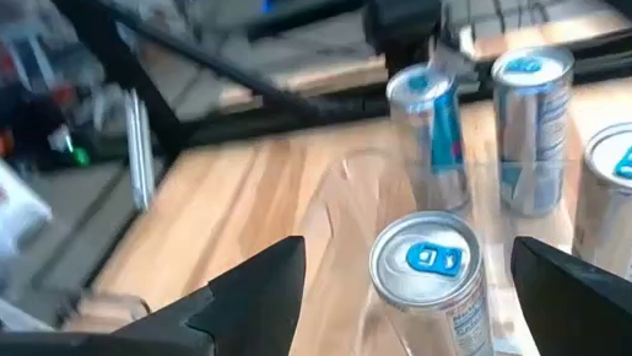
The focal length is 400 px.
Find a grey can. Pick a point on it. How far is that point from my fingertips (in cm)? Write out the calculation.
Where the fingertips would meet: pixel (410, 254), depth ≈ 10.9 cm
Grey can: pixel (530, 71), depth ≈ 27.7 cm
Forward = object depth - fingertip depth = 27.7 - 10.9 = 16.8 cm
Right of the fingertips ≈ 10.0 cm
Down from the fingertips ≈ -9.8 cm
Distance = √(forward² + right² + down²) = √(16.8² + 10.0² + (-9.8)²) = 21.9 cm
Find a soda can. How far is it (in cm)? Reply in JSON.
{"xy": [427, 259], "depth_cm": 18.2}
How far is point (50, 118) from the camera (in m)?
0.634
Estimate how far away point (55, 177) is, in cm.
66.5
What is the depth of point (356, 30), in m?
0.748
